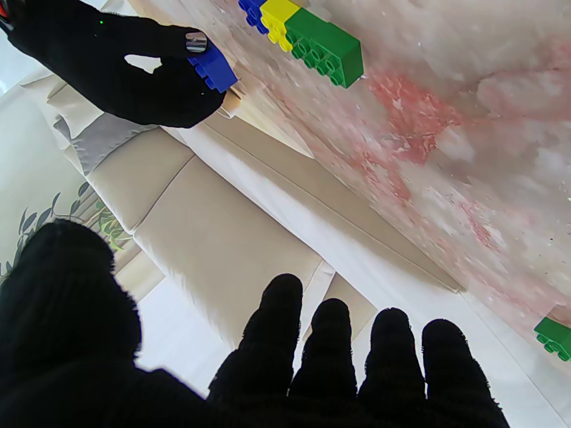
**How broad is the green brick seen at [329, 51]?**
36mm.

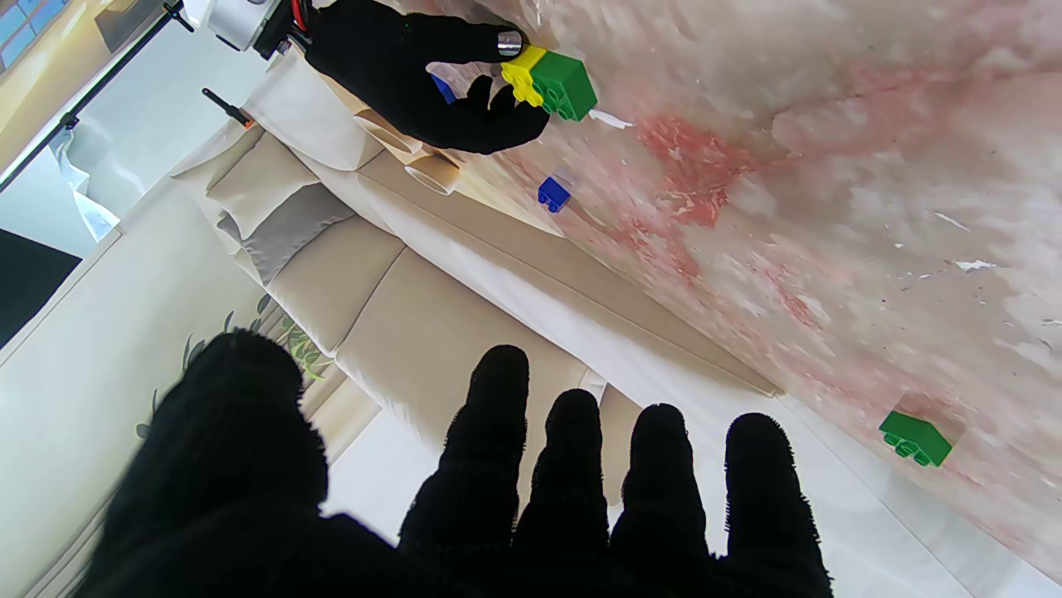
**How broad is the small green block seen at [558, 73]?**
31mm.

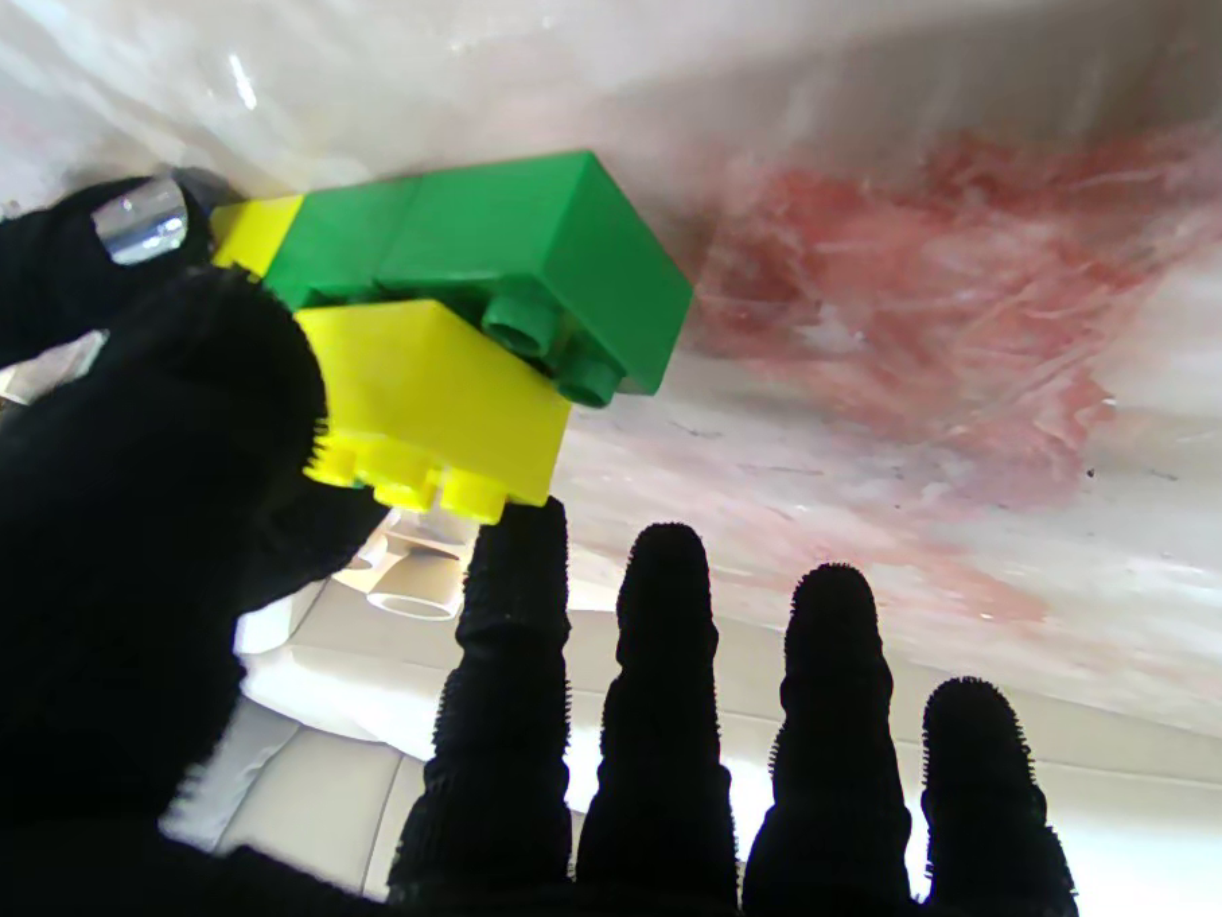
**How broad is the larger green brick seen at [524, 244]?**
28mm.

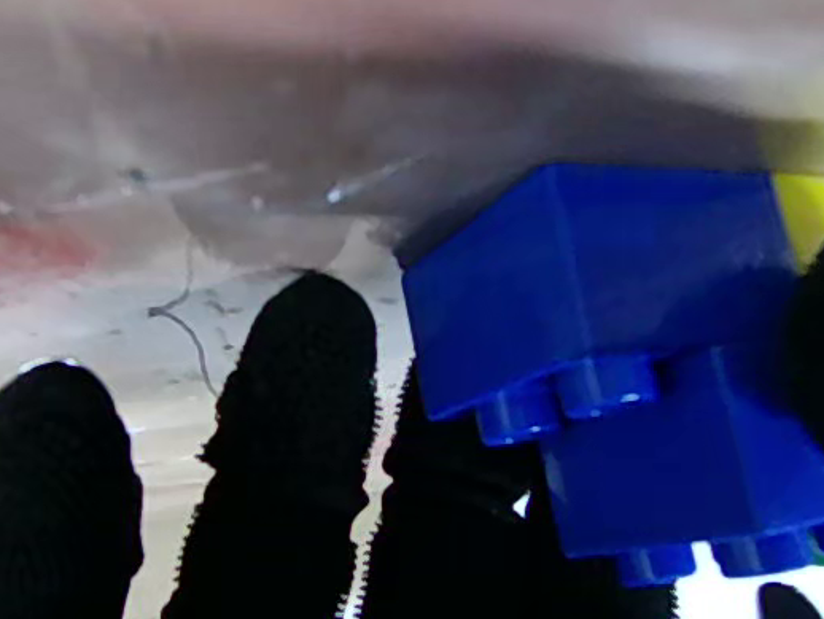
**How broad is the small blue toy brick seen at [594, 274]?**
23mm.

